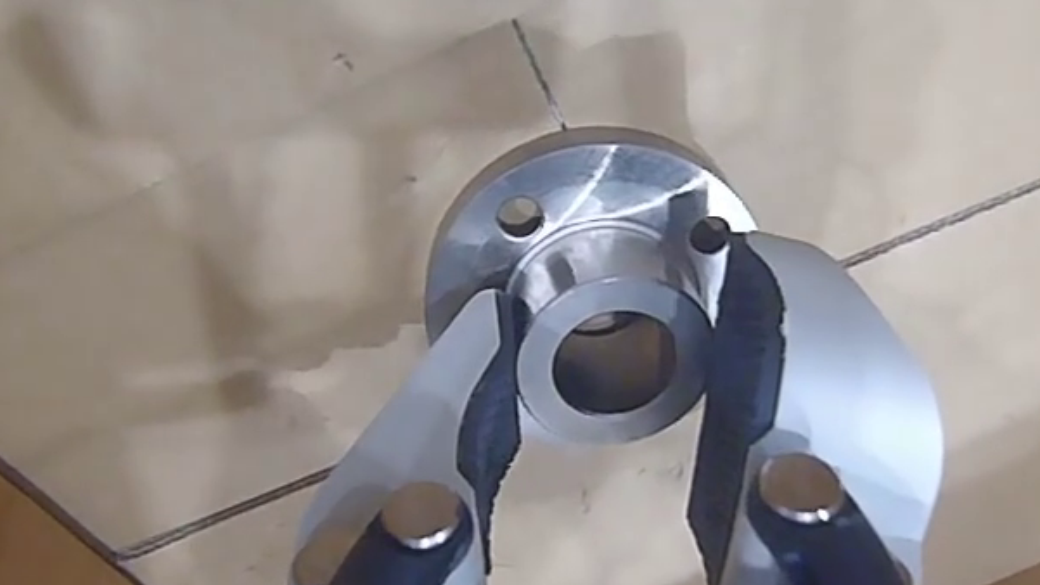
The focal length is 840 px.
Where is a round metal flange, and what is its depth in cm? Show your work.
Pixel: (604, 229)
Endpoints: (532, 430), (625, 129)
Size in pixels = sqrt((625 - 532)**2 + (430 - 129)**2) = 315 px
True size ~ 4.5 cm
Depth = focal length * true size / size in pixels = 840 * 4.5 / 315 = 12.0 cm
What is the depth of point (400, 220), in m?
0.124
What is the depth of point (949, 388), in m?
0.164
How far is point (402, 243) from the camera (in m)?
0.126
